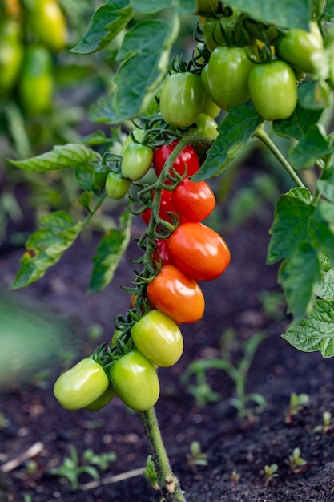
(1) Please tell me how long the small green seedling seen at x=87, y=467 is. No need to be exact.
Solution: 3 in
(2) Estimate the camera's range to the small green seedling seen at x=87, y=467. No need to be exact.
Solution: 42 in
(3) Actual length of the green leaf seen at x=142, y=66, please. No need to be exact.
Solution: 3 in
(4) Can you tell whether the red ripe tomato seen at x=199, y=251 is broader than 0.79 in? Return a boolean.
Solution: True
